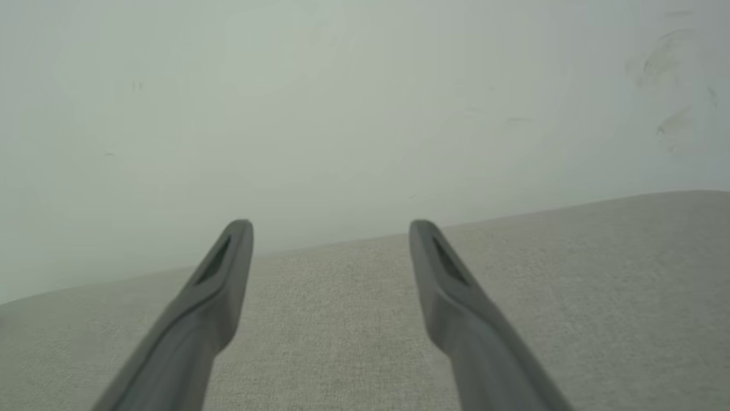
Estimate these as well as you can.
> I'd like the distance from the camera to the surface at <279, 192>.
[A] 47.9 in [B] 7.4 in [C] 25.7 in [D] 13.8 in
C
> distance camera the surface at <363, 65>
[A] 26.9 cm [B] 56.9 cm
B
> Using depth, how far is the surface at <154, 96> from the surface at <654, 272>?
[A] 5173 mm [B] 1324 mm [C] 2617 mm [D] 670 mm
D
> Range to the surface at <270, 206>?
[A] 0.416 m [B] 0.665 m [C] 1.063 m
B
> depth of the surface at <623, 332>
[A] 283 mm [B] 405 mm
A
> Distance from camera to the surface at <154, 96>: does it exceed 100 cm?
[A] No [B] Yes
A
